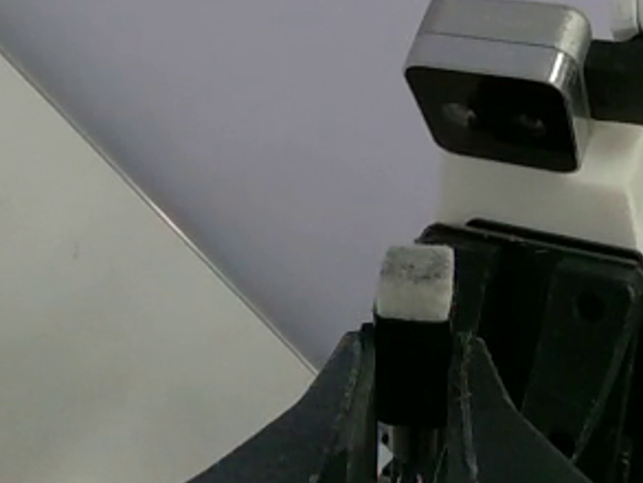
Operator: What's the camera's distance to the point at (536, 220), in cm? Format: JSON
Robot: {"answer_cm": 22.6}
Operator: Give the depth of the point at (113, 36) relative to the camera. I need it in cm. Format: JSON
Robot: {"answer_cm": 82.6}
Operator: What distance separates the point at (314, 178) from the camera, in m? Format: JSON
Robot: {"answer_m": 0.821}
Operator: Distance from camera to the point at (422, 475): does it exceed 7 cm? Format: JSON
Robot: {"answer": true}
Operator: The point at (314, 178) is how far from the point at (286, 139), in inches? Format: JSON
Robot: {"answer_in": 1.8}
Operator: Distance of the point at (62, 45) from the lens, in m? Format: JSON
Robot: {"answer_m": 0.842}
